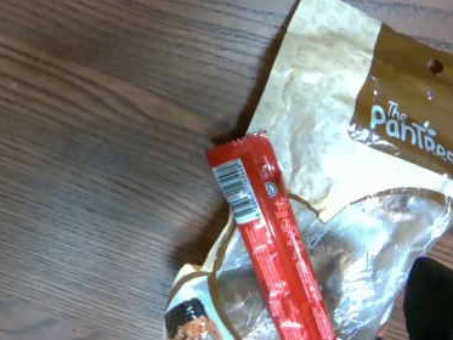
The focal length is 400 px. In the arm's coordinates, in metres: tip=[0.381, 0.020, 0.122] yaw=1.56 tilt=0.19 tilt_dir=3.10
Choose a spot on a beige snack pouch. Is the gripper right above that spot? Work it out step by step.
Beige snack pouch: at (405, 134)
Where the gripper would land: (186, 141)
Gap right in the picture: about 0.108 m
Gap up in the picture: about 0.010 m
Picture right, in the arm's axes = (cos(yaw), sin(yaw)) = (cos(1.56), sin(1.56)) = (0.011, 1.000)
Picture up, in the arm's axes = (-sin(yaw), cos(yaw)) = (-1.000, 0.011)
Move = gap right * picture right + gap up * picture up = 0.108 * (0.011, 1.000) + 0.010 * (-1.000, 0.011) = (-0.009, 0.108) m
New position = tip + move = (0.381, 0.020) + (-0.009, 0.108) = (0.372, 0.128) m
Distance to move = sqrt((-0.009)^2 + 0.108^2) = 0.108 m
Lined up (within 0.02 m)? 0.108 >= 0.02, so no
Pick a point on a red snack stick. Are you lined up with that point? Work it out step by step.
Red snack stick: at (243, 162)
Where the gripper would land: (186, 141)
Gap right in the picture: about 0.029 m
Gap up in the picture: about -0.006 m
Picture right, in the arm's axes = (cos(yaw), sin(yaw)) = (cos(1.56), sin(1.56)) = (0.011, 1.000)
Picture up, in the arm's axes = (-sin(yaw), cos(yaw)) = (-1.000, 0.011)
Move = gap right * picture right + gap up * picture up = 0.029 * (0.011, 1.000) + (-0.006) * (-1.000, 0.011) = (0.006, 0.029) m
New position = tip + move = (0.381, 0.020) + (0.006, 0.029) = (0.387, 0.049) m
Distance to move = sqrt(0.006^2 + 0.029^2) = 0.030 m
Lined up (within 0.02 m)? 0.030 >= 0.02, so no
